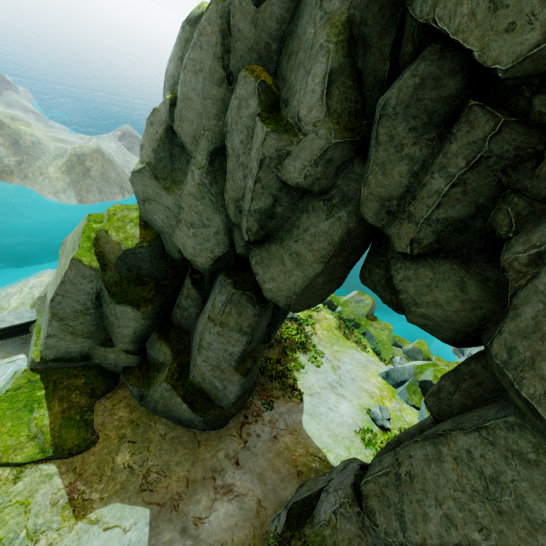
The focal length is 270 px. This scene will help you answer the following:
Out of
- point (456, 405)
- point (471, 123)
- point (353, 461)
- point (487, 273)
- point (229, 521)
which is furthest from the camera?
point (229, 521)

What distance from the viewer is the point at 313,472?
10.1 metres

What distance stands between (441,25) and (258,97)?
327 cm

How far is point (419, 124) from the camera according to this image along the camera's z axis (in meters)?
3.75

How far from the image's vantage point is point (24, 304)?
76.0ft

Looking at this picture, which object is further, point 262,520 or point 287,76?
point 262,520

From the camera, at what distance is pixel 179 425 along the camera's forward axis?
37.3 ft

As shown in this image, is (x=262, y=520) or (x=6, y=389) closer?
(x=262, y=520)

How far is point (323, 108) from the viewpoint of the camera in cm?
453

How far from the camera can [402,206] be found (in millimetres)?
4250

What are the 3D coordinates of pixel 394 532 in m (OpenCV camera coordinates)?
(1.99, 4.25, 4.46)

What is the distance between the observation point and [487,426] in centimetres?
339

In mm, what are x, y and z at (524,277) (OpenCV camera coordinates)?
(2815, 53, 3059)

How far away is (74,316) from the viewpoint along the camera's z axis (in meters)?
10.5

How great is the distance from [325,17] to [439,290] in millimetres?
4842

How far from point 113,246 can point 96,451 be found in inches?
294

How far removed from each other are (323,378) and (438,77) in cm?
1533

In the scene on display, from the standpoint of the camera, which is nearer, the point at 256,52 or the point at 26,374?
the point at 256,52

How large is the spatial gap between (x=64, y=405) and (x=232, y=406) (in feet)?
20.8

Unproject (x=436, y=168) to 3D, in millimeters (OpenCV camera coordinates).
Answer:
(2103, -1345, 3514)

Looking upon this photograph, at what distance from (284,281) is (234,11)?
19.2ft

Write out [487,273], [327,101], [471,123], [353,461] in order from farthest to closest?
1. [353,461]
2. [327,101]
3. [487,273]
4. [471,123]

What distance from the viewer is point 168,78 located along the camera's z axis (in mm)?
7082
